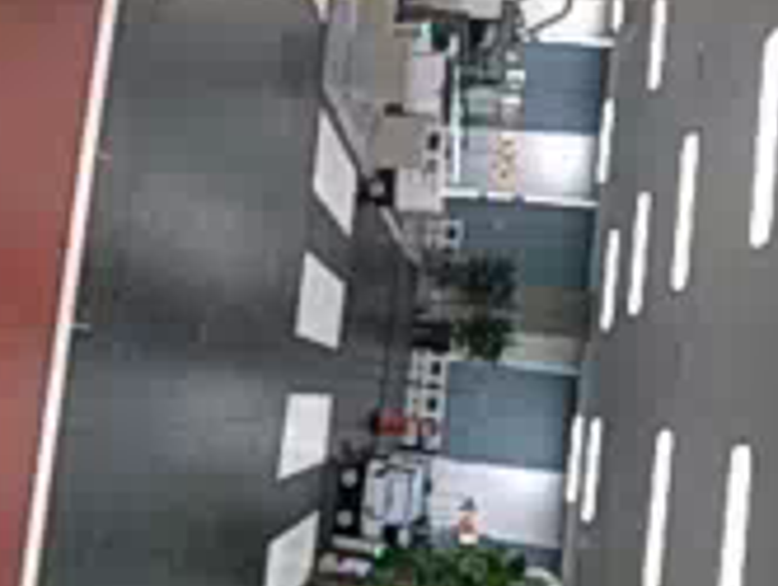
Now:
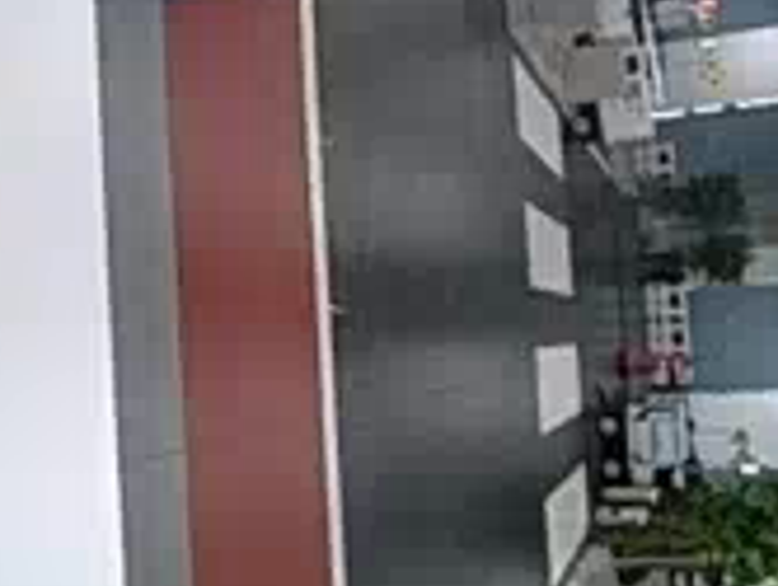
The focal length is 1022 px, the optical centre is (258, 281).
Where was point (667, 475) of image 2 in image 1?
[394, 532]
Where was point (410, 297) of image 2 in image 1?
[164, 326]
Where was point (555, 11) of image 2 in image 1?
[369, 77]
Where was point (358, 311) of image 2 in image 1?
[103, 329]
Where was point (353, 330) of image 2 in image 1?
[94, 347]
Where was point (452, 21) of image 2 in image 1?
[264, 64]
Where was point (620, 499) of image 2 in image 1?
[347, 549]
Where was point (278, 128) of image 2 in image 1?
[51, 135]
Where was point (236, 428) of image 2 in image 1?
out of view
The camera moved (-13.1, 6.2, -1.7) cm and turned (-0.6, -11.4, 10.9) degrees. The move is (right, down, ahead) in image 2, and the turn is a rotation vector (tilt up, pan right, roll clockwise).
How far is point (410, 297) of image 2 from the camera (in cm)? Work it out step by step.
In image 1: (164, 326)
Lens distortion: small
Without the rotation = (164, 326) rotated by (0.6, 11.4, -10.9) degrees = (376, 313)
Disparity in x = 376 - 410 = -34 px
Pixels from centre = 376 - 258 = 118 px
Depth = (focal length × move right - pixels from centre × move ahead) / disparity = (1022 × (-13.1) - 118 × (-1.7)) / (-34) = (-13388.2 - (-200.6)) / (-34) = -13187.6 / (-34) = 387.9 cm
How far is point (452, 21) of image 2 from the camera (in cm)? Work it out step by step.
In image 1: (264, 64)
Lens distortion: small
Without the rotation = (264, 64) rotated by (0.6, 11.4, -10.9) degrees = (426, 32)
Disparity in x = 426 - 452 = -26 px
Pixels from centre = 426 - 258 = 168 px
Depth = (focal length × move right - pixels from centre × move ahead) / disparity = (1022 × (-13.1) - 168 × (-1.7)) / (-26) = (-13388.2 - (-285.6)) / (-26) = -13102.6 / (-26) = 503.9 cm
